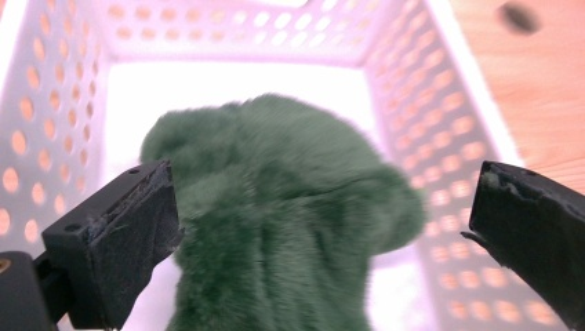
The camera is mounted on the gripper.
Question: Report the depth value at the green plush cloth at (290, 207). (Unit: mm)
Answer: I'd estimate 121 mm.

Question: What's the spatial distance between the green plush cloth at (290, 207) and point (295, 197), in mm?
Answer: About 5 mm, straight-line.

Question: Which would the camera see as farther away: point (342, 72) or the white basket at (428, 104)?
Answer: I think point (342, 72).

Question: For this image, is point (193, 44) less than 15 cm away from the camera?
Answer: No

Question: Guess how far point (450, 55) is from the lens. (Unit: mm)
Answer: Around 162 mm.

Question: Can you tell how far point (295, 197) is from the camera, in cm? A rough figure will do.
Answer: Approximately 12 cm.

